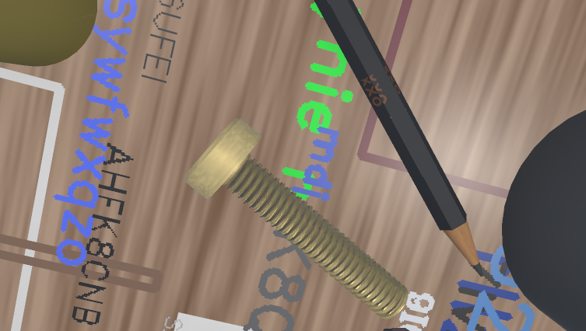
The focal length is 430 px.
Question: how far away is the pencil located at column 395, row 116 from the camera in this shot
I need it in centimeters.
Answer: 12 centimeters

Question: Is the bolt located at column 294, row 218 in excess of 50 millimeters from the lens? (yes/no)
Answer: Yes

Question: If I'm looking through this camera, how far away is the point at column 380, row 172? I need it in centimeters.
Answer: 13 centimeters

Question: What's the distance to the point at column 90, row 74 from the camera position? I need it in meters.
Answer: 0.12 meters

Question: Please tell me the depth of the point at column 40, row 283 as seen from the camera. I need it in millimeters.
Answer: 131 millimeters

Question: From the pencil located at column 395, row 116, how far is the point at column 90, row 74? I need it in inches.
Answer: 3 inches

